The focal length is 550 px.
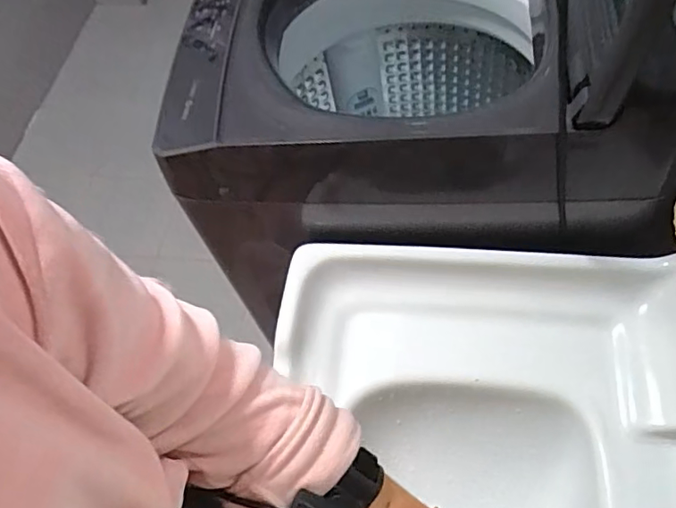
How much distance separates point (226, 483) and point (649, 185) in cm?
48.9

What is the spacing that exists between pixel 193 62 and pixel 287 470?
483 millimetres

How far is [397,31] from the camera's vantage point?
3.302 feet

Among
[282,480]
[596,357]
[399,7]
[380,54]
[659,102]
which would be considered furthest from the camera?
[380,54]

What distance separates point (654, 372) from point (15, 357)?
22.30 inches

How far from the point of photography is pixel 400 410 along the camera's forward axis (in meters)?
0.605

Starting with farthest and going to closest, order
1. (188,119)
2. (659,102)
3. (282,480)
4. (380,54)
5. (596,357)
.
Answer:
(380,54) > (188,119) > (596,357) > (659,102) > (282,480)

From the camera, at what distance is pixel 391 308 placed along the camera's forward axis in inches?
25.33

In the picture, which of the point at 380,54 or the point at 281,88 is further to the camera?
the point at 380,54

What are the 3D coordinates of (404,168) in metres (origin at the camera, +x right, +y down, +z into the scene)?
(0.091, -0.107, 0.721)

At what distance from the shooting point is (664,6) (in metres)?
0.413

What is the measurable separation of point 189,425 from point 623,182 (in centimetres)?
47.0

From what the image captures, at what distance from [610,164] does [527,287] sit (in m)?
0.157

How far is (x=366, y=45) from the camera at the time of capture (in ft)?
3.349

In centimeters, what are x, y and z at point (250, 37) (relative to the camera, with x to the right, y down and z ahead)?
(-9.4, -24.4, 68.4)

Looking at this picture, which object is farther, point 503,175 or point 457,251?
point 503,175

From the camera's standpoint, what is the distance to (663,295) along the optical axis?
55.3 cm

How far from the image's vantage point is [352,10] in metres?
0.936

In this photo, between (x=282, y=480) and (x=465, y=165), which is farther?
(x=465, y=165)

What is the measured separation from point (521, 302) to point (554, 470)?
0.637ft

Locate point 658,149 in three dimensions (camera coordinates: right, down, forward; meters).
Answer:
(0.318, -0.102, 0.523)

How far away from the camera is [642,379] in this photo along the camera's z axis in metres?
0.551

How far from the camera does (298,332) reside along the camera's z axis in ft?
2.162
